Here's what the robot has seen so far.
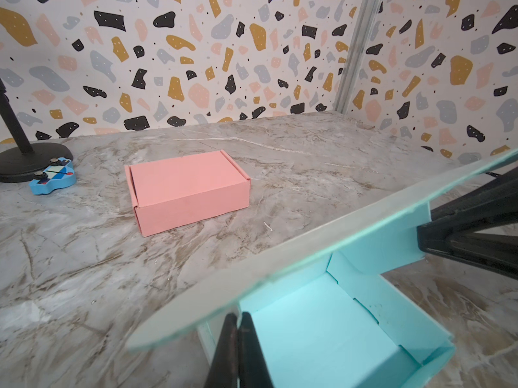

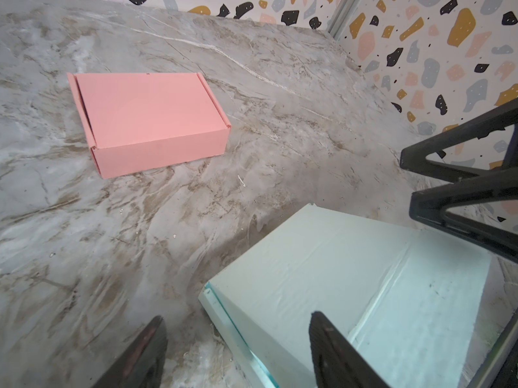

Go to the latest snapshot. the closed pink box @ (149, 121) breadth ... 6.0 in
